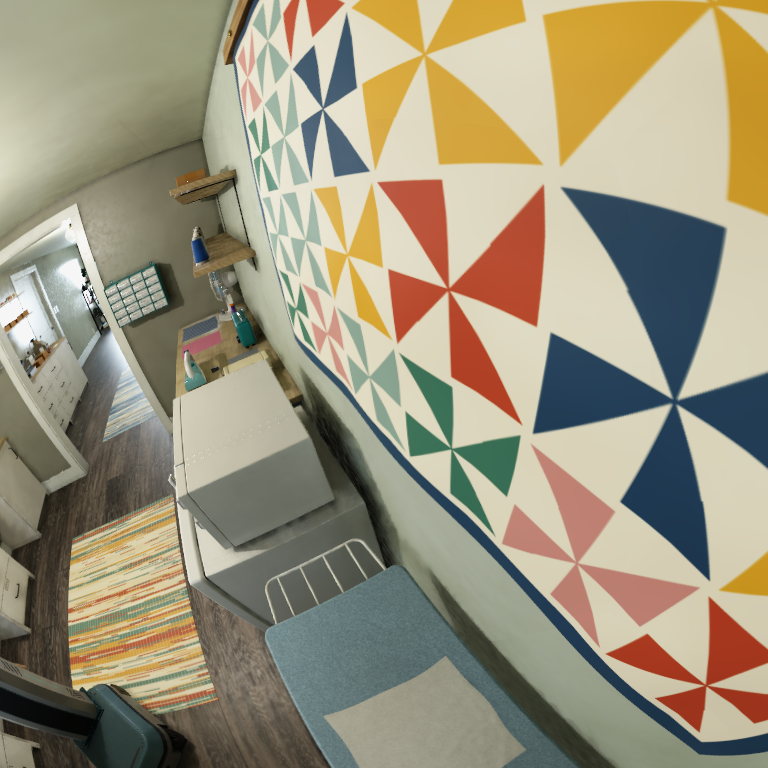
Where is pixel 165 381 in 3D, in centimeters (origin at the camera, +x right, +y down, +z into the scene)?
(-181.6, -2.1, 240.5)

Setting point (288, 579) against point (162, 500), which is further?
point (162, 500)

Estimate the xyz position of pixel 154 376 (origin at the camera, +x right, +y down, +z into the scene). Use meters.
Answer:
(-1.884, -0.062, 2.332)

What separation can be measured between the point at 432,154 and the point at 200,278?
256.7 cm

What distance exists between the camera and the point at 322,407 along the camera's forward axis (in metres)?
1.066

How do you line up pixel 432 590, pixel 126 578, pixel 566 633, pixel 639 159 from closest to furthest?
1. pixel 639 159
2. pixel 566 633
3. pixel 432 590
4. pixel 126 578

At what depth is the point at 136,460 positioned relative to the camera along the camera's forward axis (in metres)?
2.361

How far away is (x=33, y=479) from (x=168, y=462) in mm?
1612

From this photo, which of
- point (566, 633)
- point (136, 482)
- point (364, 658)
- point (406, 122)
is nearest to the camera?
point (406, 122)

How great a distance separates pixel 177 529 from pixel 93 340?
20.198 feet

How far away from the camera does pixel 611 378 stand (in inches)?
5.53

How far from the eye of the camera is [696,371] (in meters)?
0.097

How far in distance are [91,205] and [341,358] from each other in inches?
98.08

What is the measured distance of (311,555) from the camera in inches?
36.03

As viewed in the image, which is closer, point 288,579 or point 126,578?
point 288,579

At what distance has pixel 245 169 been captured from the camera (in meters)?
0.785

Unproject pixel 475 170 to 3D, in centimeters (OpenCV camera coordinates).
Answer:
(5.2, -12.2, 16.1)

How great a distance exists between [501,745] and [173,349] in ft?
9.578

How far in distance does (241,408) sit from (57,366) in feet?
14.233

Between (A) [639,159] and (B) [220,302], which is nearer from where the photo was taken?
(A) [639,159]

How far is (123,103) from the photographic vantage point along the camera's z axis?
0.656 m

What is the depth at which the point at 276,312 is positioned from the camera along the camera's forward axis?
3.820ft

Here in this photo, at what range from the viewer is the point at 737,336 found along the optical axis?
2.98 inches
